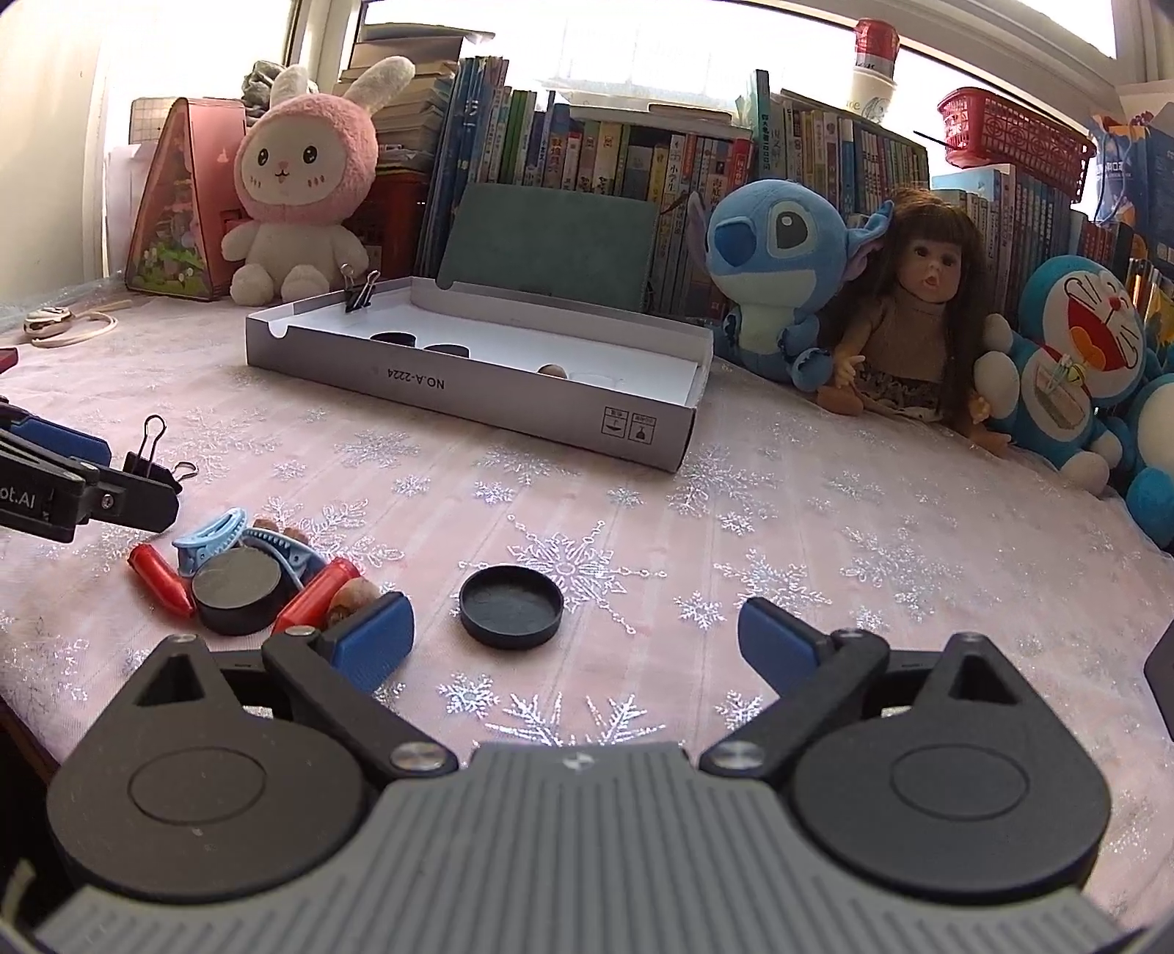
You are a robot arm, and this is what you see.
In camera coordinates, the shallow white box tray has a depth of 16 inches.
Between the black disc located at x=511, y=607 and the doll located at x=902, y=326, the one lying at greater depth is the doll.
